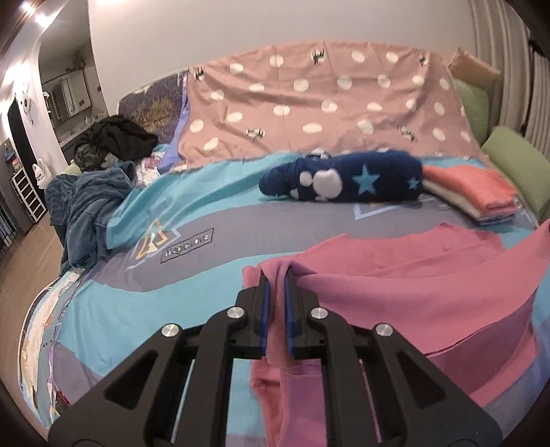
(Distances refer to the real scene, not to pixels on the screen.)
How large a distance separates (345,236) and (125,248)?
62.4 cm

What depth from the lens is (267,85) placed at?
32.48 inches

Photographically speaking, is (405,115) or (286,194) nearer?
(286,194)

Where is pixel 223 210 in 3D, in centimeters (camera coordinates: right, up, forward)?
(-11.3, 1.8, 46.1)

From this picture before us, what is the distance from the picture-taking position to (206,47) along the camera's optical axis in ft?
2.707

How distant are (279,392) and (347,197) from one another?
13.84 inches

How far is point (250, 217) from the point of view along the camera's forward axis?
1.324ft

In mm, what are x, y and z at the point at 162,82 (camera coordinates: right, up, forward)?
(-628, 759, 870)

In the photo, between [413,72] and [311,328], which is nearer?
[311,328]

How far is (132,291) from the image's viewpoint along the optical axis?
0.417 metres

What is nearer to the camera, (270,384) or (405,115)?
(270,384)

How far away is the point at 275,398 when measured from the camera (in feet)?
0.512

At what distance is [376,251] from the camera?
277 mm

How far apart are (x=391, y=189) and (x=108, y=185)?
820 mm

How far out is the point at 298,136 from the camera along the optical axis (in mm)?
680

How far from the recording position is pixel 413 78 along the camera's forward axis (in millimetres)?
704

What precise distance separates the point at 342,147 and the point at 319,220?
15.15 inches

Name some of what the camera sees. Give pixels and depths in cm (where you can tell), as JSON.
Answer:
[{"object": "pink garment", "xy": [395, 275]}, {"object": "polka-dot sheet", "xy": [327, 96], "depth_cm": 79.4}]
